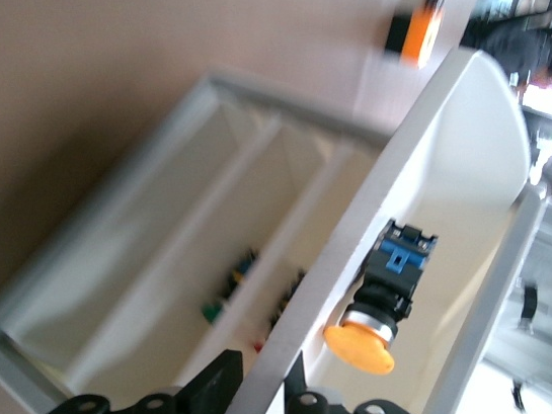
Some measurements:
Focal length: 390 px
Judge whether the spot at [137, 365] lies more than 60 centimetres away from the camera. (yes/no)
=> no
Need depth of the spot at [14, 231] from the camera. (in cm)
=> around 27.5 centimetres
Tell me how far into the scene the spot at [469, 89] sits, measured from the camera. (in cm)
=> around 22.0 centimetres
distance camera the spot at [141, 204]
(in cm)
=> around 32.6 centimetres
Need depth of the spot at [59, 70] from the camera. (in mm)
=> around 255 millimetres
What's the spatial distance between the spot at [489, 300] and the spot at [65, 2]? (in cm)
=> around 30.7 centimetres
